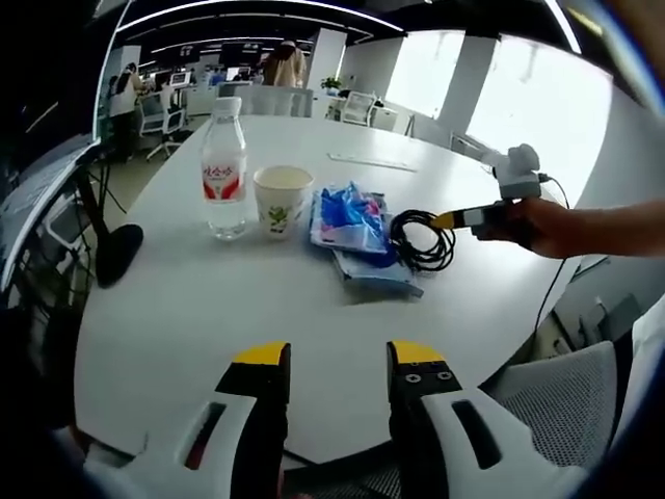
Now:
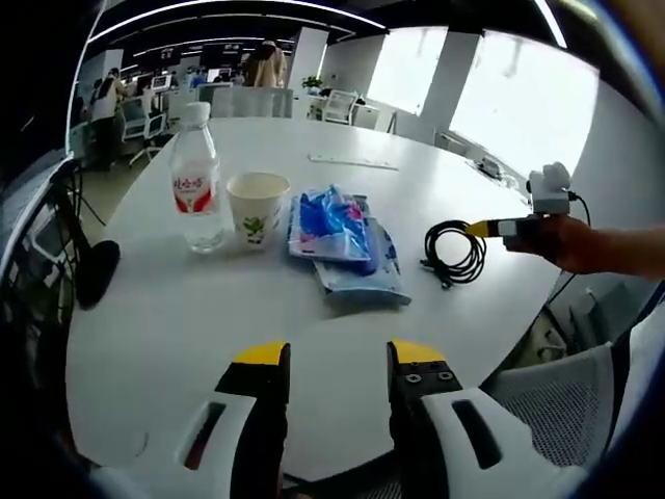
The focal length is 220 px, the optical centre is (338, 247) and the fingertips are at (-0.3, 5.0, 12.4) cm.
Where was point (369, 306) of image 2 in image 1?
[385, 294]
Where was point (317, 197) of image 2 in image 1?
[337, 192]
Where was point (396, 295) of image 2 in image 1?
[410, 287]
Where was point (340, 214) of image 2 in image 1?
[359, 210]
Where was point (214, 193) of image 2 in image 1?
[242, 183]
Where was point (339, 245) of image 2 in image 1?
[358, 236]
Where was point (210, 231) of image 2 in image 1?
[234, 219]
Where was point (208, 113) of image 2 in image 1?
[239, 107]
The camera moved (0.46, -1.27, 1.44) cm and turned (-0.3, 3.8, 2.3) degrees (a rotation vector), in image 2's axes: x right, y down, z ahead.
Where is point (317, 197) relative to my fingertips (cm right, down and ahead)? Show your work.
Match in image 1: (337, 192)
Lens distortion: small
Corrected for the turn = (337, 192) rotated by (0.3, -3.8, -2.3) degrees = (320, 191)
Shift in y = 191 - 197 = -6 px, too small to triangulate
Estimated depth ≈ 33.6 cm
Right of the camera ≈ -3.4 cm
Down from the camera ≈ -7.9 cm
Offset = (right, down, depth) - fingertips = (-3.4, -7.9, 33.6) - (-0.3, 5.0, 12.4) = (-3.1, -12.9, 21.2) cm
Is that point where the fingertips would close? no
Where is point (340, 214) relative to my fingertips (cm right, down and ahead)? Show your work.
Match in image 1: (359, 210)
Lens distortion: small
Corrected for the turn = (359, 210) rotated by (0.3, -3.8, -2.3) degrees = (343, 208)
Shift in y = 208 - 214 = -6 px, too small to triangulate
Estimated depth ≈ 33.4 cm
Right of the camera = (x - centre x) × depth / focal length = (340 - 338) × 33.4 / 220 = 0.3 cm
Down from the camera = (y - centre y) × depth / focal length = (214 - 247) × 33.4 / 220 = -5.0 cm
Offset = (right, down, depth) - fingertips = (0.3, -5.0, 33.4) - (-0.3, 5.0, 12.4) = (0.6, -10.0, 21.0) cm
Is that point where the fingertips would close? no
